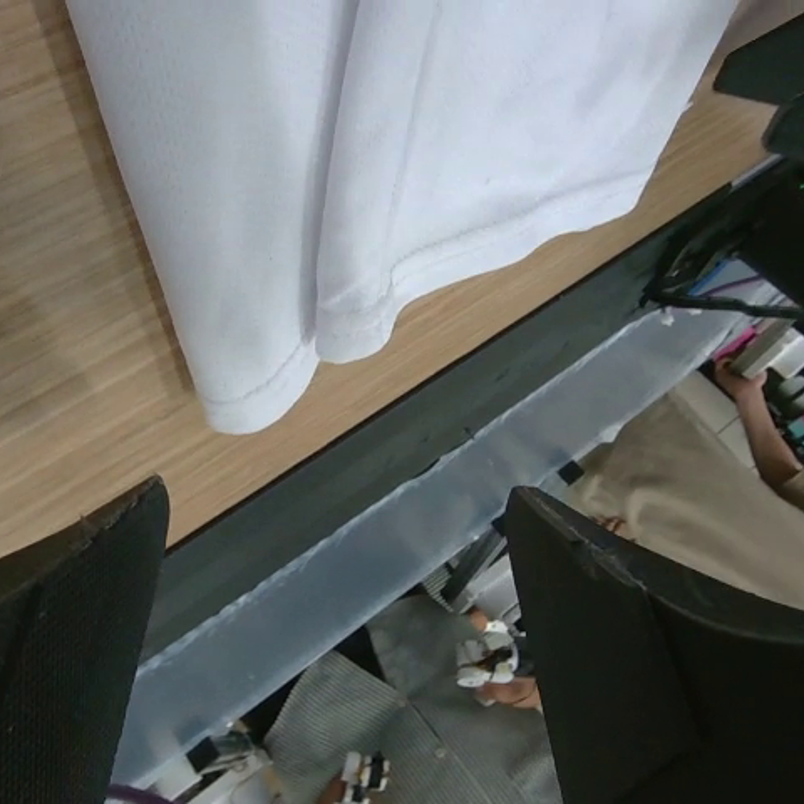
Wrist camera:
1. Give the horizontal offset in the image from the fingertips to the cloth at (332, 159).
Left 1 mm
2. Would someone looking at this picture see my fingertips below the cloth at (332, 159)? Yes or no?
Yes
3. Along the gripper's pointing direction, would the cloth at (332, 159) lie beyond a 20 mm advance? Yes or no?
Yes
